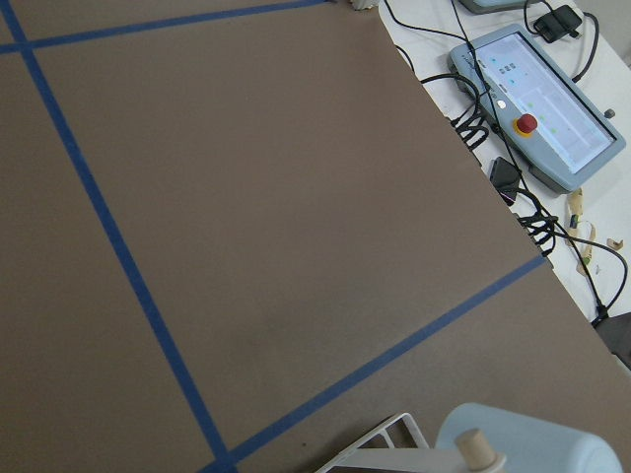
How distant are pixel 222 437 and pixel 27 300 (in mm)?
172

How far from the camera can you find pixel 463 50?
75.2 cm

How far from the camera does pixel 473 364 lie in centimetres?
43.0

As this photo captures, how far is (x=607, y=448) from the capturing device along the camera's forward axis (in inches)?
9.78

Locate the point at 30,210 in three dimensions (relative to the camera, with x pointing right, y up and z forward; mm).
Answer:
(-222, 19, 352)

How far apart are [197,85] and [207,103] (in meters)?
0.024

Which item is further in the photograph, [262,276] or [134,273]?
[262,276]

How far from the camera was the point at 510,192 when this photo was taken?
669mm

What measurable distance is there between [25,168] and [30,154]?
13 mm

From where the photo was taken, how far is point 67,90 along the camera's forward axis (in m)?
0.404

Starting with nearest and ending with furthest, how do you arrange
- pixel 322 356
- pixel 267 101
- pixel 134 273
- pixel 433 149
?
pixel 134 273
pixel 322 356
pixel 267 101
pixel 433 149

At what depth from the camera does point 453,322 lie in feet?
1.448

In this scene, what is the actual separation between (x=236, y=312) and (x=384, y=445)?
0.160 metres

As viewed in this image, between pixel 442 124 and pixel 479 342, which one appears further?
pixel 442 124

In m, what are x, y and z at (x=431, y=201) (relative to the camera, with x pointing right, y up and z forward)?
(0.124, 0.036, 0.495)

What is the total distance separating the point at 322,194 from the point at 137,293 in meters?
0.194

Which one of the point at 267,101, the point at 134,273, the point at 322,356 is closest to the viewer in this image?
the point at 134,273

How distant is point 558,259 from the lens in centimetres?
66.6

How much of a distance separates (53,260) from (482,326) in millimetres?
385

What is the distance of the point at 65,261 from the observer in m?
0.346

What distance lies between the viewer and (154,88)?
435 mm

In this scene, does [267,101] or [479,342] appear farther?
[267,101]

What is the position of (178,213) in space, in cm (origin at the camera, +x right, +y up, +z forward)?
(-11.9, 1.9, 39.2)
